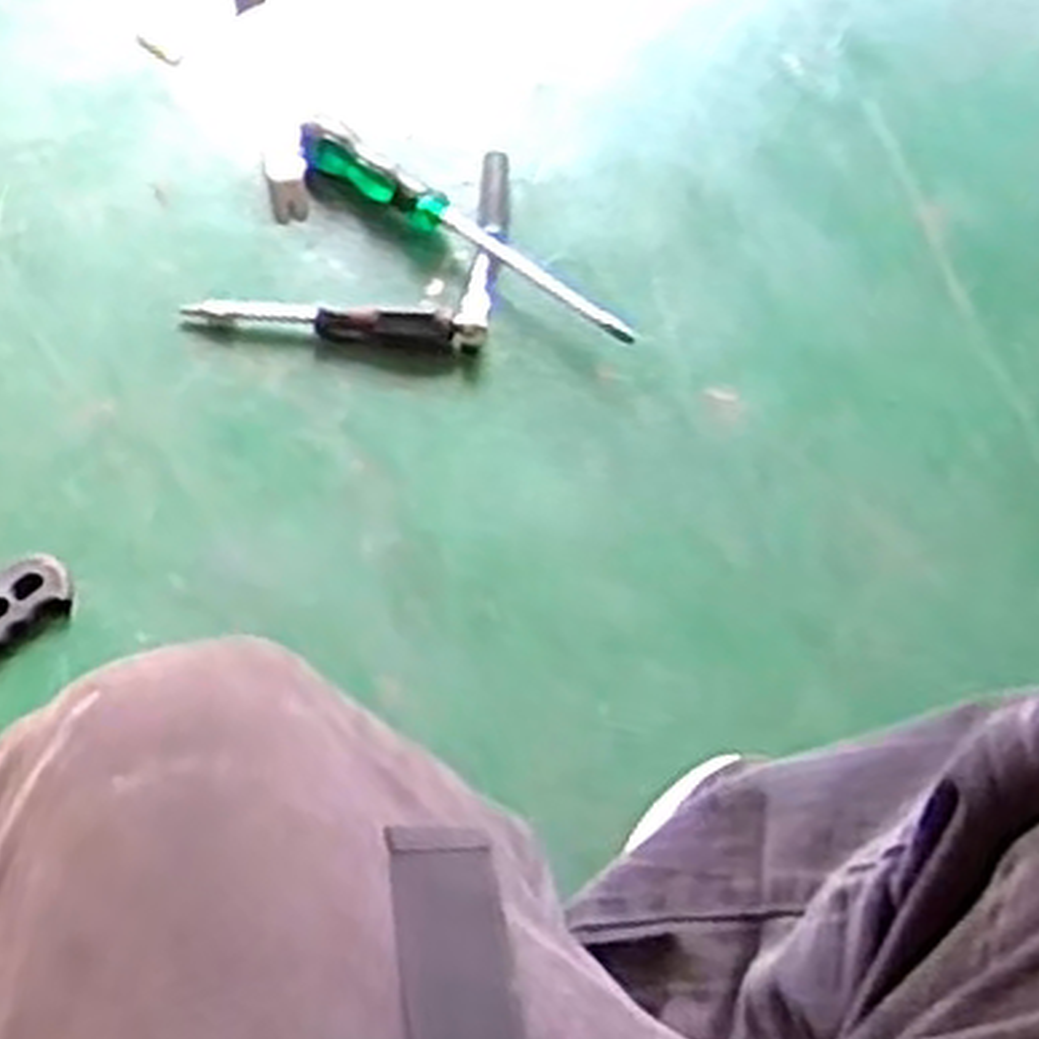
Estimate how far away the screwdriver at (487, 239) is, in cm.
101.0
